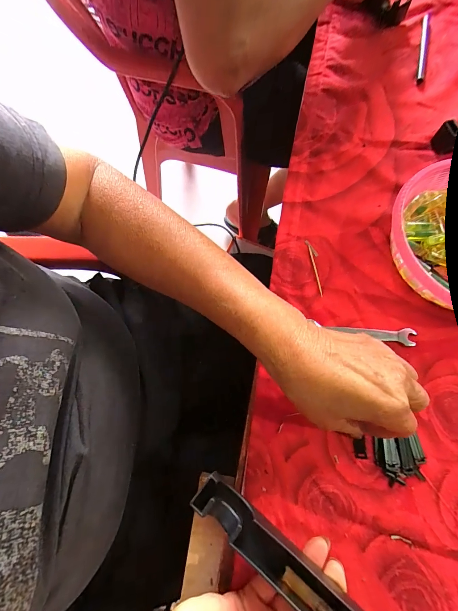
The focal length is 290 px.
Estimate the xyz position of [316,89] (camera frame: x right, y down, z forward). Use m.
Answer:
(0.122, -0.301, 0.400)

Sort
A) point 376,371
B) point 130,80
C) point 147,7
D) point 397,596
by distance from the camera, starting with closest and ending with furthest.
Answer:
point 376,371 < point 397,596 < point 147,7 < point 130,80

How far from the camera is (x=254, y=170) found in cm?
68.9

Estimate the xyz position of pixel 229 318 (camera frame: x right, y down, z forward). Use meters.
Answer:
(0.001, 0.010, 0.222)

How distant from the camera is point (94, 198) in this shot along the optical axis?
22.6 centimetres

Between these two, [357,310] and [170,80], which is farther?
[170,80]

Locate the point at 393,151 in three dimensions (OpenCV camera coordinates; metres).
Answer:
(0.213, -0.198, 0.370)

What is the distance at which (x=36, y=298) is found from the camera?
0.20m

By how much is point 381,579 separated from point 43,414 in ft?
0.97

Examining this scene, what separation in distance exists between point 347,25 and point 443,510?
63.4 cm

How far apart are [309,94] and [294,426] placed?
0.43 metres

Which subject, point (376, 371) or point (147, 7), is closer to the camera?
point (376, 371)

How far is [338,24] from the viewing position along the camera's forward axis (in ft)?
1.42

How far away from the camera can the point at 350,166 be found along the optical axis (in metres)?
0.36

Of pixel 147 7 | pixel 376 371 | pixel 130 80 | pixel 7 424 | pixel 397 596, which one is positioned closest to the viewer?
pixel 7 424

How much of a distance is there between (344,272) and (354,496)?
218 mm

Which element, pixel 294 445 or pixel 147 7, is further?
pixel 147 7

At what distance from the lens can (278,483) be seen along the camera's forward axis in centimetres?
25.8

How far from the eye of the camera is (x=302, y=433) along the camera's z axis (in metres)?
0.27

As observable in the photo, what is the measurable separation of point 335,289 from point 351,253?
2.09 inches

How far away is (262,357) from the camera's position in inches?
8.45

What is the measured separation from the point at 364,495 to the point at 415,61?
0.56m

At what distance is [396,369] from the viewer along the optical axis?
0.21 meters
